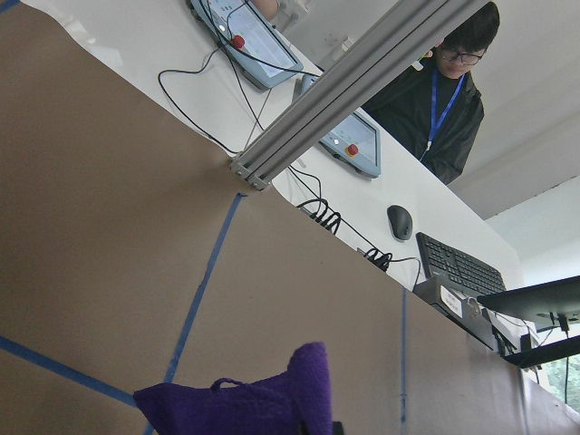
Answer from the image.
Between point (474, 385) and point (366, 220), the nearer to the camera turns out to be point (474, 385).
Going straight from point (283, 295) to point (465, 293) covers 31 inches.
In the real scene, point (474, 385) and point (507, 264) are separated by 33 inches, point to point.
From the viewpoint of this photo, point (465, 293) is 48 inches away.
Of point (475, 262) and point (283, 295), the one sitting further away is point (475, 262).
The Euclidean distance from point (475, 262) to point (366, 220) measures 20 inches.
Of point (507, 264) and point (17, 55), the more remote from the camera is point (507, 264).
